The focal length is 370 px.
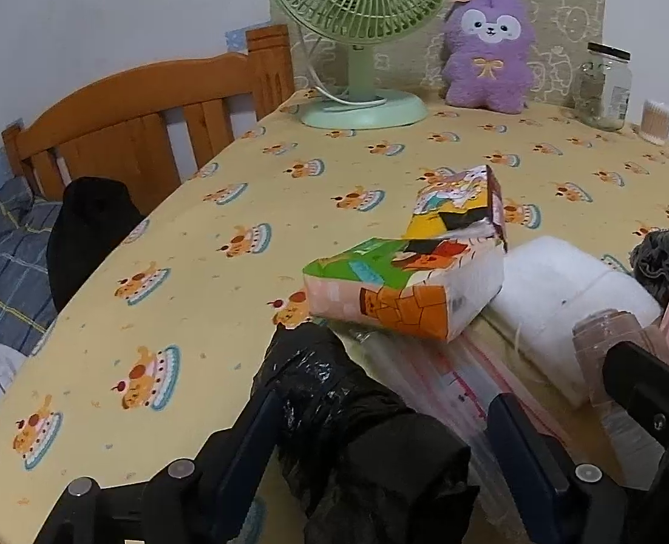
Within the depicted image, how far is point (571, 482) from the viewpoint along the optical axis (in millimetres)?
57

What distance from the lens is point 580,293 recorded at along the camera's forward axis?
0.462 feet

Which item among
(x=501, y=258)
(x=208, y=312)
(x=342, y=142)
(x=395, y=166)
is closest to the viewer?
(x=501, y=258)

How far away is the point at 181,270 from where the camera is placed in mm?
228

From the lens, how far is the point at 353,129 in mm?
428

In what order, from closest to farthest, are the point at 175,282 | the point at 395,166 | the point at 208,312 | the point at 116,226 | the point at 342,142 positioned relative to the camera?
1. the point at 208,312
2. the point at 175,282
3. the point at 395,166
4. the point at 342,142
5. the point at 116,226

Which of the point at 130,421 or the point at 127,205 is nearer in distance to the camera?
the point at 130,421

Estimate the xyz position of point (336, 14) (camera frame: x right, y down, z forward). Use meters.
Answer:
(-0.007, -0.263, 0.317)

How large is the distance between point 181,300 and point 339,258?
101mm

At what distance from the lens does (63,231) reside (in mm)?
579

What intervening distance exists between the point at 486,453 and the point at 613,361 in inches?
2.11

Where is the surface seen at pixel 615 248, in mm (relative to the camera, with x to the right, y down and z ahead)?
(190, -20, 203)

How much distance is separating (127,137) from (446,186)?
0.790 metres

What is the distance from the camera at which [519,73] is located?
1.470ft

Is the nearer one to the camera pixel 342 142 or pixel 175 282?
pixel 175 282

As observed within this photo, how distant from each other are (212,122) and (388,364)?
0.691m

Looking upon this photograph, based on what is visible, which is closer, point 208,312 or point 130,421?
point 130,421

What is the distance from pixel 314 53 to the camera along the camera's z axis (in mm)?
595

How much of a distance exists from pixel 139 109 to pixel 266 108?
0.304 metres

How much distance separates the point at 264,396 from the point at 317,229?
160 millimetres

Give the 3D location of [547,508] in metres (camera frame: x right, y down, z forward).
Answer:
(0.042, 0.048, 0.055)

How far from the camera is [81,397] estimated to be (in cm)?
15.2

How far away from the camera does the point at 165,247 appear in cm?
25.3
